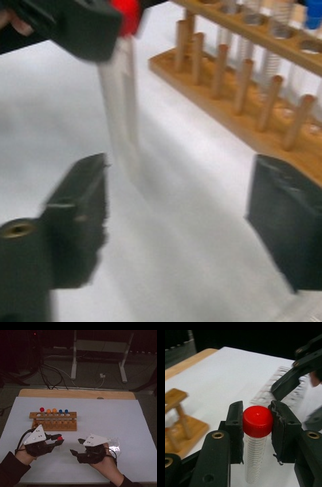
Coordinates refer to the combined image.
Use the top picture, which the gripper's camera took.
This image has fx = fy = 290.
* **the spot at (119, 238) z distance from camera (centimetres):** 22.6
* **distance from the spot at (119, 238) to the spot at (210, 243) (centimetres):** 6.9
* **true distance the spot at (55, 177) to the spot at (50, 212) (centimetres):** 20.9
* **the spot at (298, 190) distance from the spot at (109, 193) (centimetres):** 19.3
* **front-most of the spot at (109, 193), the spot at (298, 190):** spot at (298, 190)
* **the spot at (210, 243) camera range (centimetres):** 22.4
